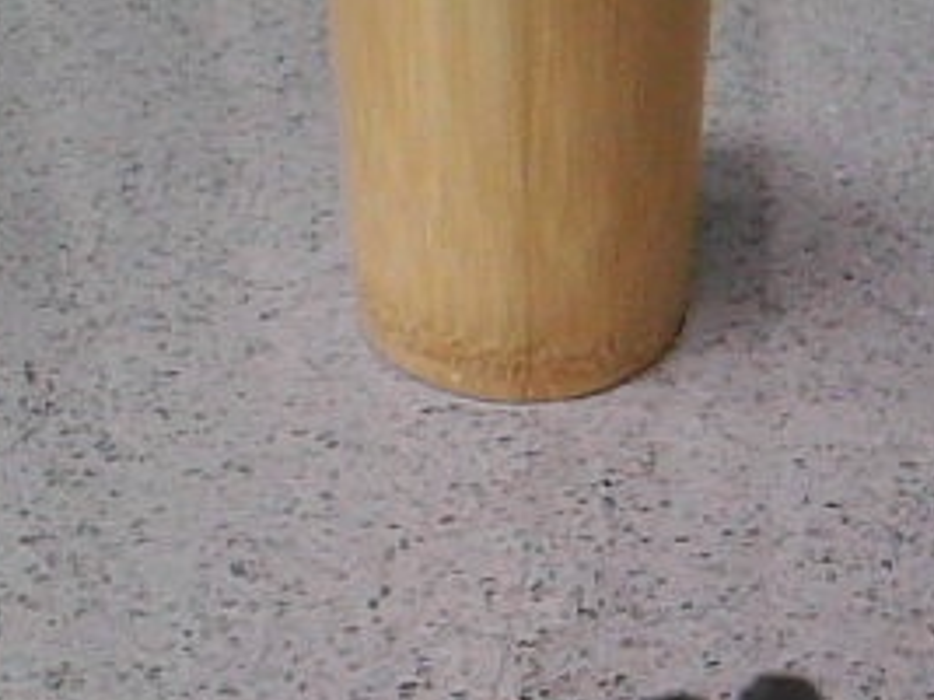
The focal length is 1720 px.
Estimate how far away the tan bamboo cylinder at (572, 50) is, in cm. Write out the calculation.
Physical span ≈ 7.4 cm
Endpoints: (337, 50), (704, 50)
Apparent span = 704 − 337 = 367 px
Distance from the camera = focal length × physical span ÷ apparent span = 1720 × 7.4 ÷ 367 = 34.7 cm
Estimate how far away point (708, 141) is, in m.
0.478
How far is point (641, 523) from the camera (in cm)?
36.1
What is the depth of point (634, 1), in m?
0.332
